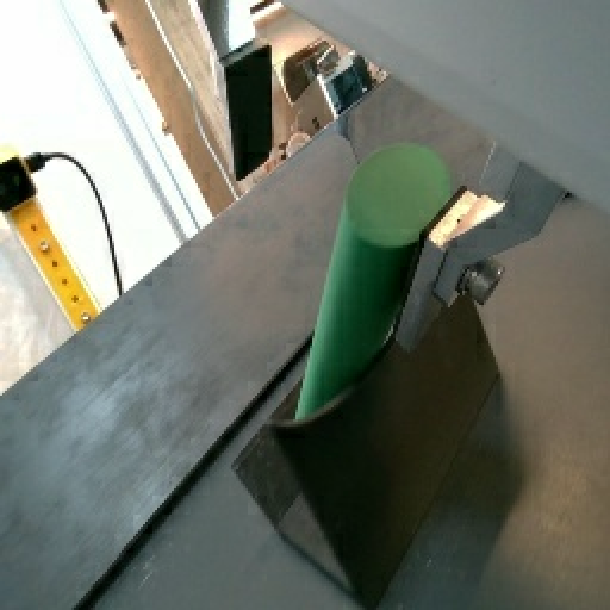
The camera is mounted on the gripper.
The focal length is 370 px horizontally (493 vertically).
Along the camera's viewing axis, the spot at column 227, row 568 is 23 cm out.
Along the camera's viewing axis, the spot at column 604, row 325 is 18 cm out.
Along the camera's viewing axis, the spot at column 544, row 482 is 15 cm out.
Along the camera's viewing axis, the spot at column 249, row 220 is 51 cm out.
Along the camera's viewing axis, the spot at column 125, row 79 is 52 cm out.
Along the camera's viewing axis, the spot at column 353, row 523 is 15 cm out.
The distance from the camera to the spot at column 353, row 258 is 12 cm.
